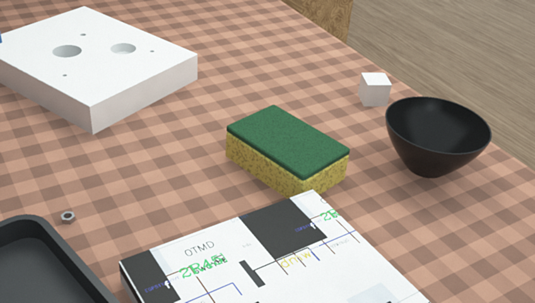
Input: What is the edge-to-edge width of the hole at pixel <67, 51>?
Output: Approximately 3.0 centimetres
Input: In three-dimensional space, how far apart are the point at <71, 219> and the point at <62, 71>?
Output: Approximately 19.5 centimetres
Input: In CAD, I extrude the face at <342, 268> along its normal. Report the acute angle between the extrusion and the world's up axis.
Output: Approximately 0°
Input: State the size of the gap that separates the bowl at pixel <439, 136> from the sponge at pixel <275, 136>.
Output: Approximately 4.0 centimetres
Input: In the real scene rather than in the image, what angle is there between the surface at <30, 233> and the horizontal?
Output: Approximately 90°
